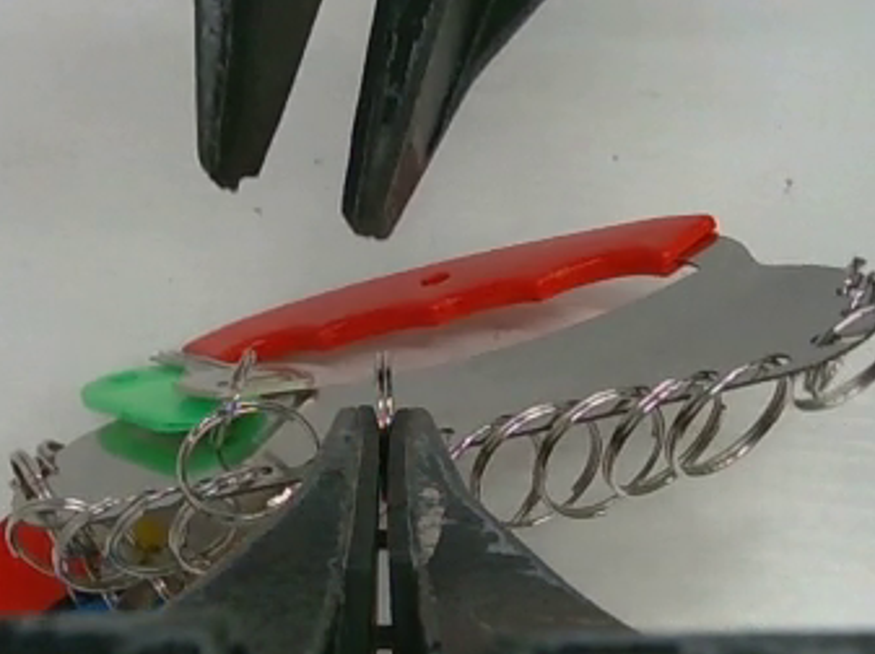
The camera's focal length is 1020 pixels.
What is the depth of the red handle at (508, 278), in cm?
21.9
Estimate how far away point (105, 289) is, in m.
0.25
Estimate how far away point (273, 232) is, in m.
0.25
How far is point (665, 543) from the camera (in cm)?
19.6
